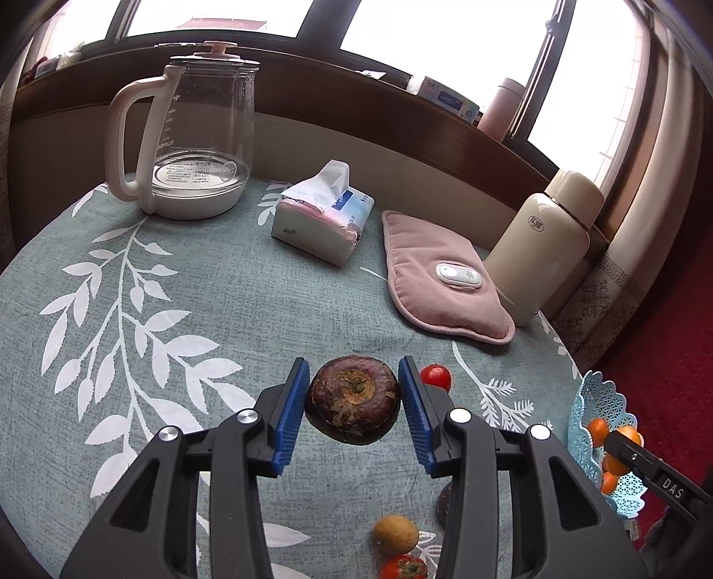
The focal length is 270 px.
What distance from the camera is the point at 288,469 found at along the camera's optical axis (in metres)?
0.14

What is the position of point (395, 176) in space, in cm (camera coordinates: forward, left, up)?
(47.4, -7.8, 22.0)

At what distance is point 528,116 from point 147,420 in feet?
2.81

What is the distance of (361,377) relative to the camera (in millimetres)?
107

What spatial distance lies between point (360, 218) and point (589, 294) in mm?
899

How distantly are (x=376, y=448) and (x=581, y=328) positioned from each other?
94.7cm

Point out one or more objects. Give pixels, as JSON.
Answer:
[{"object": "dark fruit", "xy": [444, 499]}, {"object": "tomato", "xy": [403, 568]}]

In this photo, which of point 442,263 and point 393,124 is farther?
point 393,124

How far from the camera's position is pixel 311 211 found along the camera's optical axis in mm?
274

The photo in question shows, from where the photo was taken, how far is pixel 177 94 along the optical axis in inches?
6.90

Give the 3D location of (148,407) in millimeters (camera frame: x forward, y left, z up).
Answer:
(122, 125, -69)

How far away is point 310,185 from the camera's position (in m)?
0.31

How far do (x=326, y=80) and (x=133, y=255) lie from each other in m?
0.39

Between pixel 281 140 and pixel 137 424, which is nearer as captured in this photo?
pixel 137 424

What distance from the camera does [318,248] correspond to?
0.957ft

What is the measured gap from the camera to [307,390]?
0.11m

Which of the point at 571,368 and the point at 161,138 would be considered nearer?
the point at 161,138

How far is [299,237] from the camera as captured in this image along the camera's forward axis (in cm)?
28.9
